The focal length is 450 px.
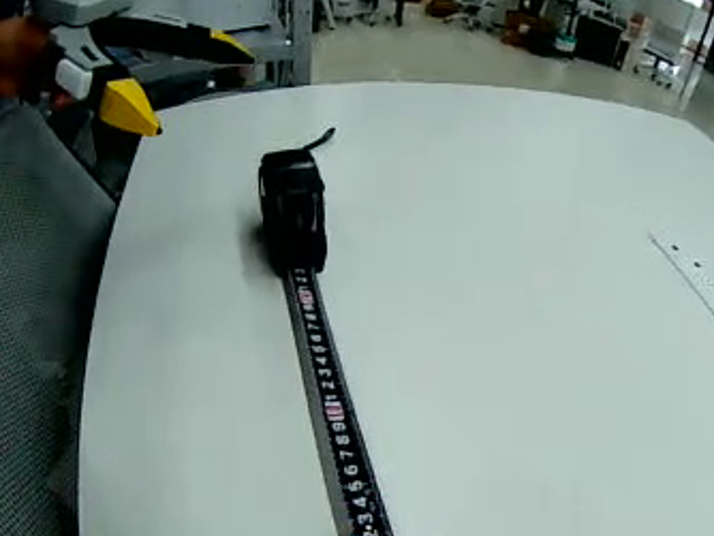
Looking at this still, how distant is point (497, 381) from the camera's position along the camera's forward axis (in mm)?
296

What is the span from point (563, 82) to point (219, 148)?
148.36 inches

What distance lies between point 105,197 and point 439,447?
42.4 cm

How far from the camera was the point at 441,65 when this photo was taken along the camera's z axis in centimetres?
330.4

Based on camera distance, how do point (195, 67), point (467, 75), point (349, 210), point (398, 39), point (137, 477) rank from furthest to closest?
point (398, 39) → point (467, 75) → point (195, 67) → point (349, 210) → point (137, 477)

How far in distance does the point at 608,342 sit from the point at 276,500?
11.12 inches

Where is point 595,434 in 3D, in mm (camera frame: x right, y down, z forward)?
(164, 110, 264)

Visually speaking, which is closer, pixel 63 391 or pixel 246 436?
pixel 246 436

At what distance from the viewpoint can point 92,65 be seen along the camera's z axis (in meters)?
0.24

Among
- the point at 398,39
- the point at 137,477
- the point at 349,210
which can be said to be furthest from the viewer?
the point at 398,39

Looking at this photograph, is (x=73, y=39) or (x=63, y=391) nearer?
(x=73, y=39)

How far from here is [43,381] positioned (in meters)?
0.27

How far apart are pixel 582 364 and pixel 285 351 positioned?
22.3 cm

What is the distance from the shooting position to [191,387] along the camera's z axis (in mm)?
284

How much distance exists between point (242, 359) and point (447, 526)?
6.87 inches

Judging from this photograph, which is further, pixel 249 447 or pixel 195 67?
pixel 195 67

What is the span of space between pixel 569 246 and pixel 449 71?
10.472 feet

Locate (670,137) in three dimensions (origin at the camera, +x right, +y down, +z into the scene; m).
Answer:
(0.625, -0.305, 0.746)

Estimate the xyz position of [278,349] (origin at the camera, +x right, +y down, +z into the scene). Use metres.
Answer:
(-0.055, 0.056, 0.310)

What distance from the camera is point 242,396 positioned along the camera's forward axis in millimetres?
281

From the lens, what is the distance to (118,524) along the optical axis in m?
0.21

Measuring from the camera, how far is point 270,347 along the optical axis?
0.31 metres

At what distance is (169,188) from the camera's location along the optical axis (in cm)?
46.5
